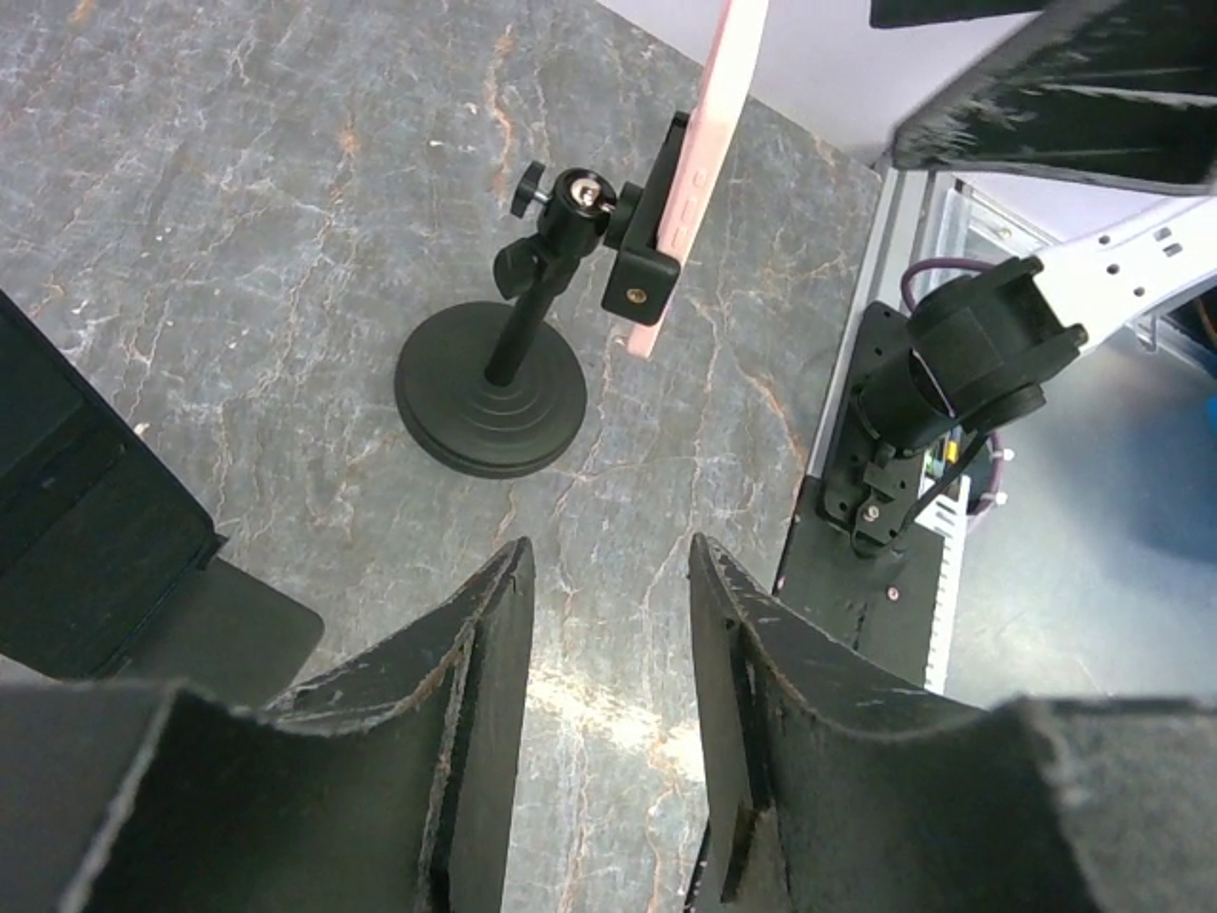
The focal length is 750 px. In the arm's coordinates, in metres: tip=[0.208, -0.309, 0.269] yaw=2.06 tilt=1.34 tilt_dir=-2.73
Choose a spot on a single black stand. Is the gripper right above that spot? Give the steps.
Single black stand: pixel (491, 388)
Where the gripper would land: (460, 713)
Gap right in the image: about 0.000 m
Gap up in the image: about 0.174 m
Image right, in the arm's axes = (cos(yaw), sin(yaw)) = (cos(2.06), sin(2.06)) = (-0.470, 0.883)
Image up, in the arm's axes = (-sin(yaw), cos(yaw)) = (-0.883, -0.470)
Move = gap right * image right + gap up * image up = 0.000 * (-0.470, 0.883) + 0.174 * (-0.883, -0.470) = (-0.154, -0.082) m
New position = tip + move = (0.208, -0.309) + (-0.154, -0.082) = (0.054, -0.391) m
Distance to move = sqrt((-0.154)^2 + (-0.082)^2) = 0.174 m
Lined up (within 0.02 m)? 0.174 >= 0.02, so no
